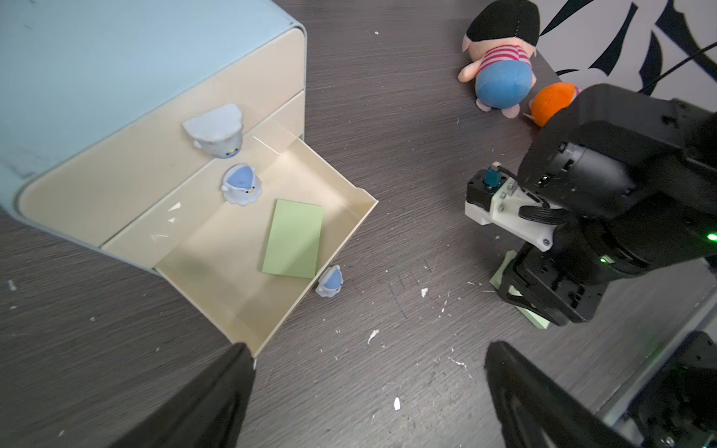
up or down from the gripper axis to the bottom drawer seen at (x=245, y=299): down
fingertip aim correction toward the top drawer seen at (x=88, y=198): left 5.0 inches, up 1.7 inches
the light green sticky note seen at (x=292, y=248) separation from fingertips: 7.5 inches
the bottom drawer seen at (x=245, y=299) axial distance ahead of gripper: 4.7 inches
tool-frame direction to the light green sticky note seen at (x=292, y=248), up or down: down
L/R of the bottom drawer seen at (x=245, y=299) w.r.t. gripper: left
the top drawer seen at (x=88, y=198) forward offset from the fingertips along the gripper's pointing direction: 1.7 inches
